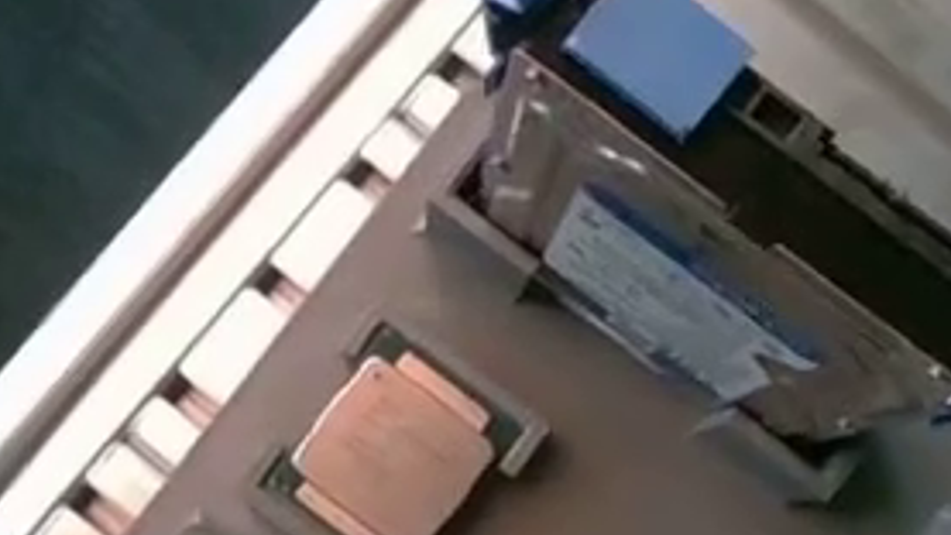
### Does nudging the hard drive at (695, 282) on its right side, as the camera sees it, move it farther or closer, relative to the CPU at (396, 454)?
Closer.

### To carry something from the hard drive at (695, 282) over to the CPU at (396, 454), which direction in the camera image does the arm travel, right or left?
Left.

